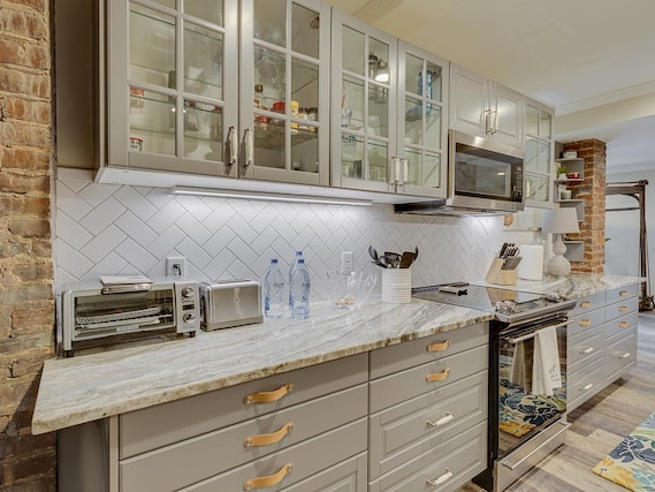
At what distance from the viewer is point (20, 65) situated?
1.01m

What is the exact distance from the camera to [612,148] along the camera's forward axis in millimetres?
4730

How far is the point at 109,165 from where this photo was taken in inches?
43.7

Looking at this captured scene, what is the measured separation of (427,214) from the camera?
8.46 feet

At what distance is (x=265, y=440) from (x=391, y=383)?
581 millimetres

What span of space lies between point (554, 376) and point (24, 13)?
283 cm

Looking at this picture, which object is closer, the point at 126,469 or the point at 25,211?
the point at 126,469

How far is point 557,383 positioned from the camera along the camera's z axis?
6.94 ft

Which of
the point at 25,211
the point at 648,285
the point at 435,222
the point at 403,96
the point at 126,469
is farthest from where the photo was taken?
the point at 648,285

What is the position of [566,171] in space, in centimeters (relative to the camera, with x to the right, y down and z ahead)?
(284, -89, 436)

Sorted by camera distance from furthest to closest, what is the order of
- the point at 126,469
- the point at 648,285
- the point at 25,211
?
the point at 648,285 → the point at 25,211 → the point at 126,469

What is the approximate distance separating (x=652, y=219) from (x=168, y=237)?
315 inches

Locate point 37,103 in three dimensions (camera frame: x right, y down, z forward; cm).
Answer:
(-87, -43, 104)

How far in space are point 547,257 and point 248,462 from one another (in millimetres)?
3900

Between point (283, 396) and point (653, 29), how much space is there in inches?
128

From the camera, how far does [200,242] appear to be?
5.34ft

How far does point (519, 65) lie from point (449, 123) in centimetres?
128

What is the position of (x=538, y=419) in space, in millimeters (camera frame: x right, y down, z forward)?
(1183, 979, 2059)

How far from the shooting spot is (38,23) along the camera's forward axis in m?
1.04

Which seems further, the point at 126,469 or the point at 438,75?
the point at 438,75

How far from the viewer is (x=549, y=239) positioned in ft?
12.7

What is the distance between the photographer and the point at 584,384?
2.65 m

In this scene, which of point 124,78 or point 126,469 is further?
point 124,78
